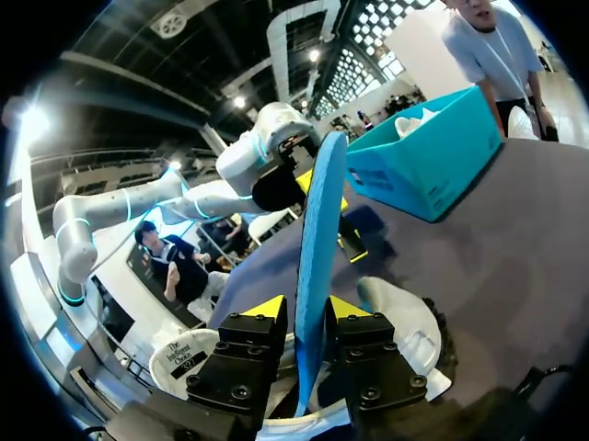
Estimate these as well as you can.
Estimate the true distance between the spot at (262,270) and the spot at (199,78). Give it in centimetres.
536.0cm
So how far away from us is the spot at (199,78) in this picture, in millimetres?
3249mm
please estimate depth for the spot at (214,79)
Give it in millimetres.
3638mm
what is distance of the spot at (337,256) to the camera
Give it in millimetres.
381mm
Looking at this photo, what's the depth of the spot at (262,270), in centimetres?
60.7cm
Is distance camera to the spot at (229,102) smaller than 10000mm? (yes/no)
yes
